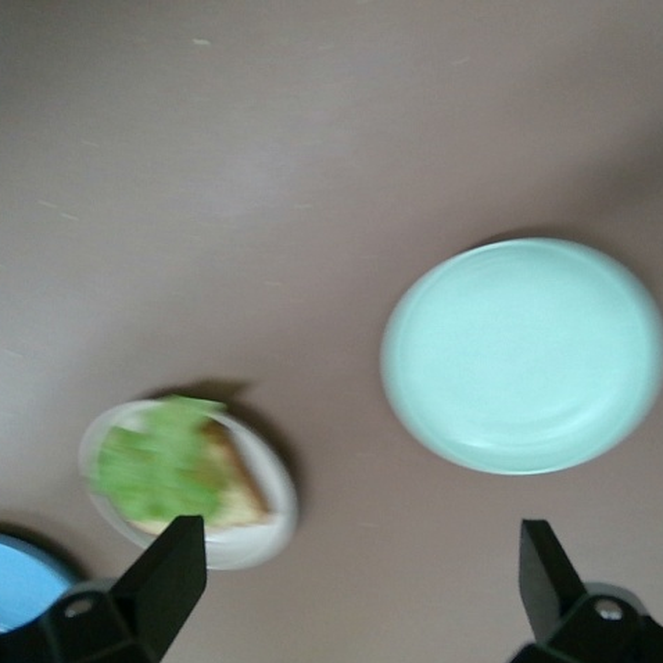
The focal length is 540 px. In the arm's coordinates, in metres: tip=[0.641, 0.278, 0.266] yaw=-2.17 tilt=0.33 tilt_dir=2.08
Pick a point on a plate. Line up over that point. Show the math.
Plate: pixel (526, 347)
Going straight down, the gripper lands at: (436, 282)
Offset right in the image ≈ 0.069 m
Offset up in the image ≈ -0.056 m
Image right, in the arm's axes = (cos(yaw), sin(yaw)) = (cos(-2.17), sin(-2.17)) = (-0.564, -0.826)
Image up, in the arm's axes = (-sin(yaw), cos(yaw)) = (0.826, -0.564)
Move = offset right · image right + offset up · image up = 0.069 · (-0.564, -0.826) + (-0.056) · (0.826, -0.564) = (-0.085, -0.025) m
Target = tip + move = (0.641, 0.278) + (-0.085, -0.025) = (0.556, 0.253) m
Length of the move = √((-0.085)² + (-0.025)²) = 0.089 m
Lined up already (within 0.02 m)? 0.089 ≥ 0.02, so no
